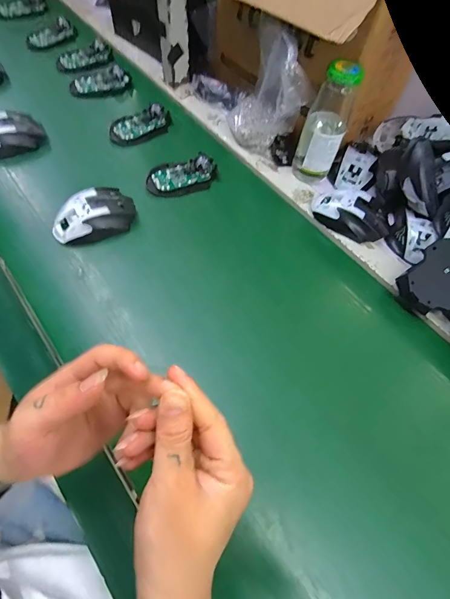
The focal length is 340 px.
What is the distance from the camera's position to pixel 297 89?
19.92 inches

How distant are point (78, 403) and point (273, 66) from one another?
1.660 ft

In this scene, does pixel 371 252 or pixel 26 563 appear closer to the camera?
pixel 26 563

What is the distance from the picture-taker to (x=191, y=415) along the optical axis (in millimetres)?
211

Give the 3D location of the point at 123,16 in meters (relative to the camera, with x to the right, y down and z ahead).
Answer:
(-0.209, -0.583, 0.700)

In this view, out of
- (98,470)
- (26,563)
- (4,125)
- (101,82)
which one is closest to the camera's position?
(98,470)

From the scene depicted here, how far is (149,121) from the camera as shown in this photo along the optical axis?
24.06 inches

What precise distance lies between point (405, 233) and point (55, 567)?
60.1 cm

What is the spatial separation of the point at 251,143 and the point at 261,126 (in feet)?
0.105

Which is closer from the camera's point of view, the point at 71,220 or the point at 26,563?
the point at 26,563

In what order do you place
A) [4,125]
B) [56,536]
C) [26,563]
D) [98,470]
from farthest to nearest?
[4,125] > [56,536] > [26,563] > [98,470]

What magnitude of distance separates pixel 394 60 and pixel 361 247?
0.913 feet

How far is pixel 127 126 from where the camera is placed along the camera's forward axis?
602 millimetres

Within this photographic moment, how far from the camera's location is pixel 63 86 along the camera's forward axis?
66.8 centimetres

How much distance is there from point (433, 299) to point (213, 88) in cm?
53.6

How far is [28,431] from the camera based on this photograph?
0.210 meters

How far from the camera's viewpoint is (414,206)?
0.476 metres

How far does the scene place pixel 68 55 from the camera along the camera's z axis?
28.03 inches

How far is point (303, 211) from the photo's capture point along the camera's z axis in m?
0.537

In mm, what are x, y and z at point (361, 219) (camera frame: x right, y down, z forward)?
(198, -116, 496)

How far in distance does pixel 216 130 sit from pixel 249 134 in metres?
0.078

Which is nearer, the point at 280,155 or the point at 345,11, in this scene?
the point at 345,11

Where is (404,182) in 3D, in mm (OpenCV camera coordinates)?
(249, -164, 474)
